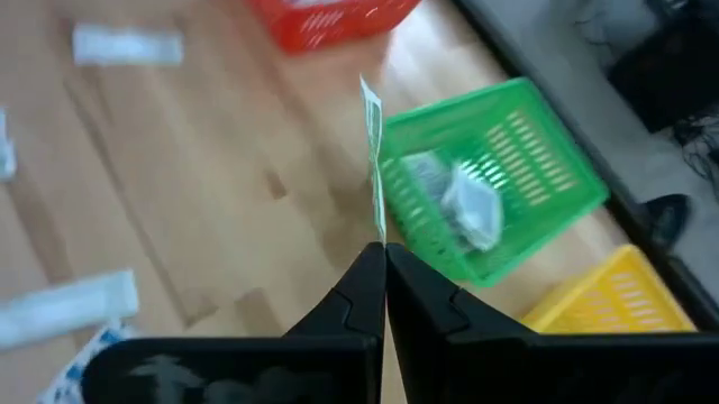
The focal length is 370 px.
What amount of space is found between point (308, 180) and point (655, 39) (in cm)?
244.7

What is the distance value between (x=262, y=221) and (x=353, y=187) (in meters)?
0.068

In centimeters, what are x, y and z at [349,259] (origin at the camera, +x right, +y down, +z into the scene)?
(-0.5, 3.8, 23.7)

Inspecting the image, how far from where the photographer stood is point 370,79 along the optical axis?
308 mm

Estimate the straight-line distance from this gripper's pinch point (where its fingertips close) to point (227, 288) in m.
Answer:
0.129

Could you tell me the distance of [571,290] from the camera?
0.747 ft

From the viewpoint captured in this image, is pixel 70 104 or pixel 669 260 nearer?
pixel 70 104

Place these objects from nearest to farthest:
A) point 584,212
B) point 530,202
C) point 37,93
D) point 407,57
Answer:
point 37,93
point 584,212
point 530,202
point 407,57

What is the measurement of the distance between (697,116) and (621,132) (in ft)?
1.419

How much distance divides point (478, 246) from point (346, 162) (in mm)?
109

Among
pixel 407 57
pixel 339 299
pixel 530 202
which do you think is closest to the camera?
pixel 339 299

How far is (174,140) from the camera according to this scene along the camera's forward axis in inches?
8.93

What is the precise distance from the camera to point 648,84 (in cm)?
200.0

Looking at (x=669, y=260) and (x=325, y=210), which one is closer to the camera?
(x=325, y=210)

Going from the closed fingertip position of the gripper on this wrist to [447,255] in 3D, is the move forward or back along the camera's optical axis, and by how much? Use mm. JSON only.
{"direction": "forward", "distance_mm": 99}

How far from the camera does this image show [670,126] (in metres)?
2.001

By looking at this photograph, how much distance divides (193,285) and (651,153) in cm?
253.3

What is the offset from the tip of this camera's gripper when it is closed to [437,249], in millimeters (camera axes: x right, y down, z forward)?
(37, 10, 108)

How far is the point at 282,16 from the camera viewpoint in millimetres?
250

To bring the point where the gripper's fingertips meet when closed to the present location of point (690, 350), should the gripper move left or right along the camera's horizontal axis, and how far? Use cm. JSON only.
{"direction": "right", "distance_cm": 2.2}

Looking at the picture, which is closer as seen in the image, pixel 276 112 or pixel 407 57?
pixel 276 112

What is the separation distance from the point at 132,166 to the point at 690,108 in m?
2.568

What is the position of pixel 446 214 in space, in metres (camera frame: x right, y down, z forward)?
(0.061, 0.009, 0.250)

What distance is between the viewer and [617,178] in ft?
1.154

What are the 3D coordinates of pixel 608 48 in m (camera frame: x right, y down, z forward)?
(1.541, -0.936, 2.229)

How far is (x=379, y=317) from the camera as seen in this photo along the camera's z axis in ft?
0.215

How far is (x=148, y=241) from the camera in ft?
0.653
